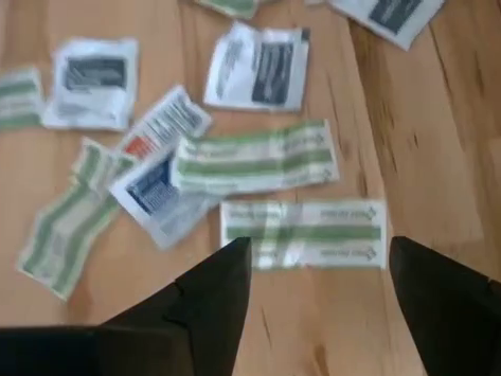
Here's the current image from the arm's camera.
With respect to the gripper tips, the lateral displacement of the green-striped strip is 0.2 in to the left.
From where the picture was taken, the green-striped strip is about 6.9 in away.
